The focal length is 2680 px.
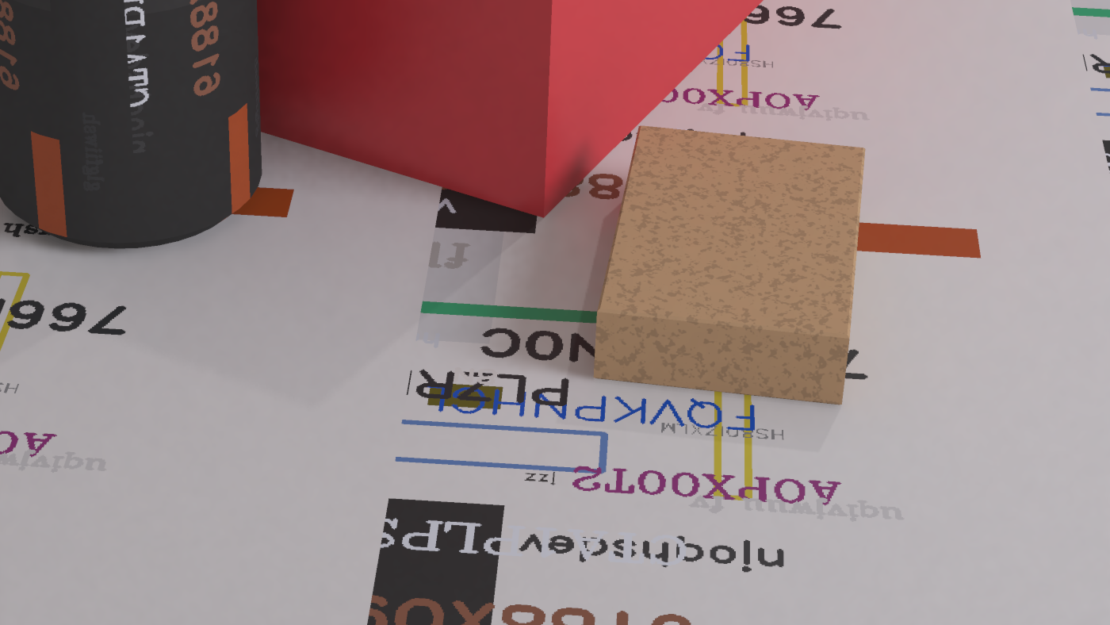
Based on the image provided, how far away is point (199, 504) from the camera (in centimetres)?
75.4

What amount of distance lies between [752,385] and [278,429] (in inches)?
5.58

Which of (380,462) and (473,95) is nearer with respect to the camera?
(380,462)

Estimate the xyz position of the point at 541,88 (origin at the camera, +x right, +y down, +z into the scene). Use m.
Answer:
(-0.004, -0.072, 0.860)

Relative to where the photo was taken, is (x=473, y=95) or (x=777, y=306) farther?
(x=473, y=95)

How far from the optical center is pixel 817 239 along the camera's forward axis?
0.834m

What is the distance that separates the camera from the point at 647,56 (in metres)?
0.929

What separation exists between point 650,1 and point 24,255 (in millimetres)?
228

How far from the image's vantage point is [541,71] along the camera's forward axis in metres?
0.857

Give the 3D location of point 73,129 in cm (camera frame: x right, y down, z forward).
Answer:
(-14.9, -5.7, 83.2)

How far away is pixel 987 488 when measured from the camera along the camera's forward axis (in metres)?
0.773

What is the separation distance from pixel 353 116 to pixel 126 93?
0.102 meters

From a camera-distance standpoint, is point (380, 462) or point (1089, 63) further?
point (1089, 63)

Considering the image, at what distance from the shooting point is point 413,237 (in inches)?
34.40

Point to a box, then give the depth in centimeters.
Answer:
(732,266), 81.9 centimeters

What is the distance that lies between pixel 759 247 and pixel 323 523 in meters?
0.170

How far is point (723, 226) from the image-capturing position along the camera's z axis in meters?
0.838

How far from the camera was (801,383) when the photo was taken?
2.629 feet
